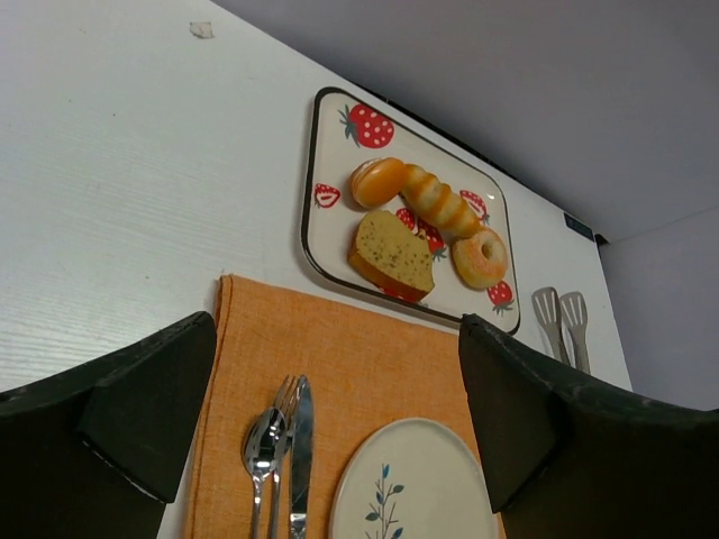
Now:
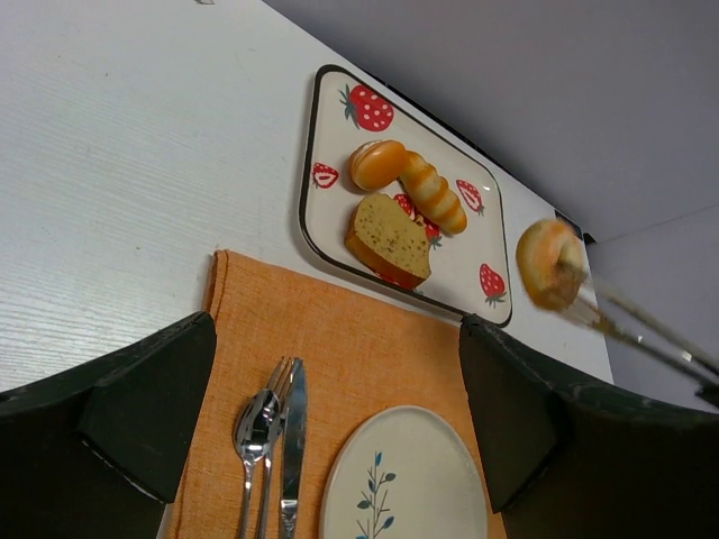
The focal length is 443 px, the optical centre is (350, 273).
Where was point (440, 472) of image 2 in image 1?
[449, 482]
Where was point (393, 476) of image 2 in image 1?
[401, 488]
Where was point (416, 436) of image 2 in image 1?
[423, 447]
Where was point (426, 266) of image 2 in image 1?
[429, 279]
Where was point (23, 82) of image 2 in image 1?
[37, 128]
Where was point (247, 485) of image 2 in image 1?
[257, 500]
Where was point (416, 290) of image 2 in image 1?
[420, 303]
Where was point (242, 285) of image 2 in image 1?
[246, 308]
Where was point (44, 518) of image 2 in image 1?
on the gripper
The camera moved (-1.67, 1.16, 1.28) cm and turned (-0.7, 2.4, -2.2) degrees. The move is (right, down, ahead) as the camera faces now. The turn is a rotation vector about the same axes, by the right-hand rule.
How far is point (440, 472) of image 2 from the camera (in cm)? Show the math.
In image 1: (449, 482)
Lens distortion: small
With the camera's turn undone = (449, 482) rotated by (0.7, -2.4, 2.2) degrees = (421, 477)
Shift in x = 421 - 440 = -19 px
Pixels from centre = 421 - 350 = 71 px
Depth = (focal length * move right - pixels from centre * move ahead) / shift = (443 * (-1.67) - 71 * 1.28) / (-19) = (-739.81 - 90.88) / (-19) = -830.69 / (-19) = 43.7 cm
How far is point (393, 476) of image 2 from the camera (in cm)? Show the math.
In image 1: (401, 488)
Lens distortion: small
With the camera's turn undone = (401, 488) rotated by (0.7, -2.4, 2.2) degrees = (374, 482)
Shift in x = 374 - 393 = -19 px
Pixels from centre = 374 - 350 = 24 px
Depth = (focal length * move right - pixels from centre * move ahead) / shift = (443 * (-1.67) - 24 * 1.28) / (-19) = (-739.81 - 30.72) / (-19) = -770.53 / (-19) = 40.6 cm
